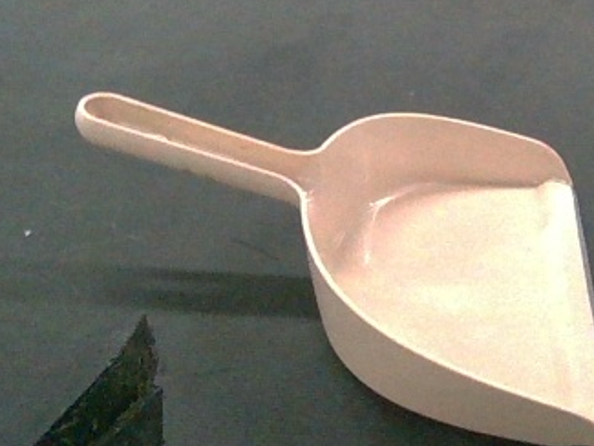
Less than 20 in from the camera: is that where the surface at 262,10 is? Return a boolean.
False
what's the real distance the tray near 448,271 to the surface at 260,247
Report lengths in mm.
Approximately 112 mm
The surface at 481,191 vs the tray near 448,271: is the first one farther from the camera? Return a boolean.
True
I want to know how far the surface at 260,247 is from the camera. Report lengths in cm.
Approximately 44.7 cm
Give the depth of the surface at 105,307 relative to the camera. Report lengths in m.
Approximately 0.412 m
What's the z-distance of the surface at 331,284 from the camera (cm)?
Approximately 32.3 cm
